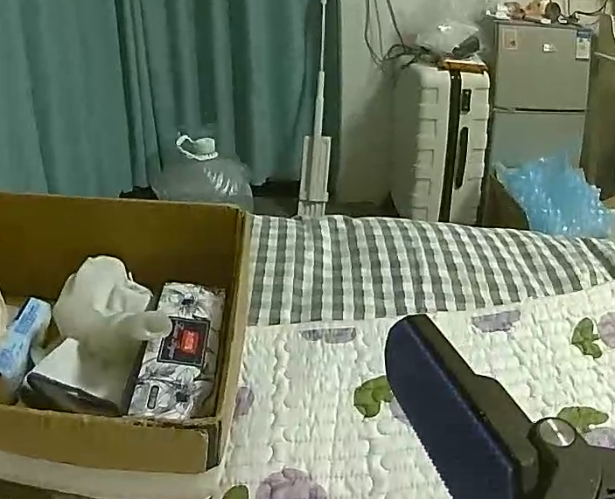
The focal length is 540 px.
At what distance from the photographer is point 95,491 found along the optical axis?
0.277 meters

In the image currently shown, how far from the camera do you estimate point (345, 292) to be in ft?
1.607

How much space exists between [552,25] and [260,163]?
1.354 m

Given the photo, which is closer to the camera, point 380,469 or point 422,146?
point 380,469

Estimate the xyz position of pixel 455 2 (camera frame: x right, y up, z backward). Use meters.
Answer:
(0.644, 0.943, -1.960)

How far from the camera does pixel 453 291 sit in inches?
19.07

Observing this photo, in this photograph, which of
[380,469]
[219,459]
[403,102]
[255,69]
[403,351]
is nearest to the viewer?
[403,351]

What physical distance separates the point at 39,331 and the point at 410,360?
0.317 m

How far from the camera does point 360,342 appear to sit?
435 mm

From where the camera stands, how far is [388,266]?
516mm

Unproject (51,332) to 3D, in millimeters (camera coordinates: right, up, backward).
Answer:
(-185, -67, -365)

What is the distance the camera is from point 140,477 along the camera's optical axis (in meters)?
0.269

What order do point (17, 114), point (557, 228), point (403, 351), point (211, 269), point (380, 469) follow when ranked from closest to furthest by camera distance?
point (403, 351) < point (380, 469) < point (211, 269) < point (17, 114) < point (557, 228)

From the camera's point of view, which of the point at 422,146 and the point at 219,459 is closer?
the point at 219,459

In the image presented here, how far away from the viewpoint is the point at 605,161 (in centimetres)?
203.2

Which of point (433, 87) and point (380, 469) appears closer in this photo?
point (380, 469)

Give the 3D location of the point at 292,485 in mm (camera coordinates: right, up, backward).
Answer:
(-2, -152, -325)

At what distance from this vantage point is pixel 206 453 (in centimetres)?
25.9

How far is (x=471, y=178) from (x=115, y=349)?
173.8 centimetres

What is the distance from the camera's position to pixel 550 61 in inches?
67.28

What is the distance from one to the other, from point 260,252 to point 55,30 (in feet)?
4.506

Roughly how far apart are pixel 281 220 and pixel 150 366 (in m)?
0.328

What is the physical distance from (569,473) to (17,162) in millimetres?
1563
